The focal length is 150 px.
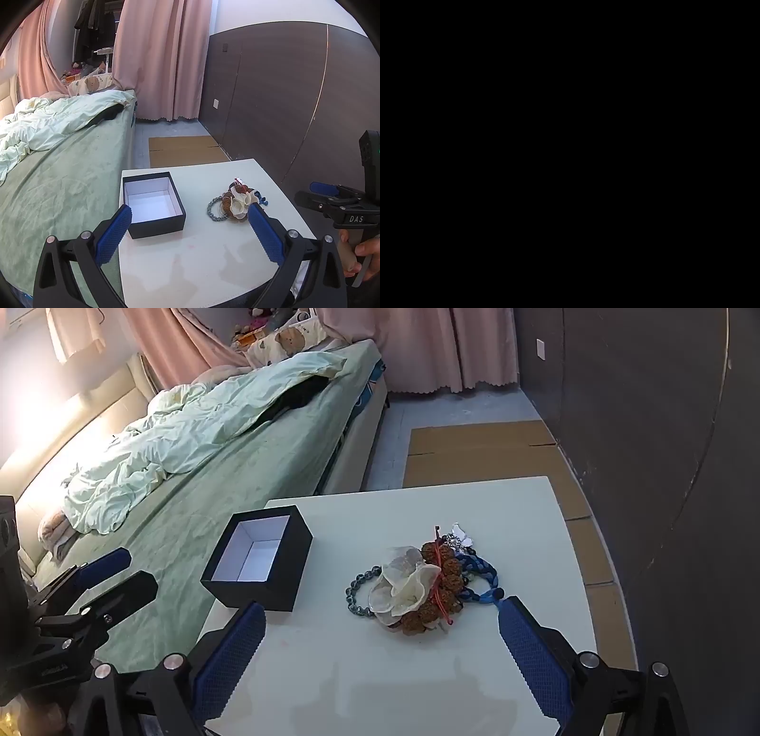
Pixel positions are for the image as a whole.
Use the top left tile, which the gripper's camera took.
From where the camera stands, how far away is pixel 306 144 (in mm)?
550

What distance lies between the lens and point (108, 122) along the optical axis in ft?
2.125

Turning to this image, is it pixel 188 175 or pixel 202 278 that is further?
pixel 188 175

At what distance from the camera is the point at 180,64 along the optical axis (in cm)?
132.7

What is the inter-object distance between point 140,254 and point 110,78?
1.768 metres

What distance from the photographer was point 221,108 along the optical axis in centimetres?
132.4

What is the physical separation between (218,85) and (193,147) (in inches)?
27.31

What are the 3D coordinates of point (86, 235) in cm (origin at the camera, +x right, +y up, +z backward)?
(-5.6, -4.0, -5.7)

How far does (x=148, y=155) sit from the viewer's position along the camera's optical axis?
1.201 meters

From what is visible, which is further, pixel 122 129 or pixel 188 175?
pixel 122 129

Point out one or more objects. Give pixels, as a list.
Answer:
- bed (59, 166)

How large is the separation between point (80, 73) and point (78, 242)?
2.111 m

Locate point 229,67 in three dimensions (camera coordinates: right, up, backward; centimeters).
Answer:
(35.7, 85.3, -107.2)

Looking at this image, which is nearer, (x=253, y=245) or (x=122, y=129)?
(x=253, y=245)

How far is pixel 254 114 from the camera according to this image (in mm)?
907

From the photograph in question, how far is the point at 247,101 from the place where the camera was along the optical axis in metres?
0.955

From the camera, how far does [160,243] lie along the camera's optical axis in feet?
0.787

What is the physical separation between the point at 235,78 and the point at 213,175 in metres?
1.022
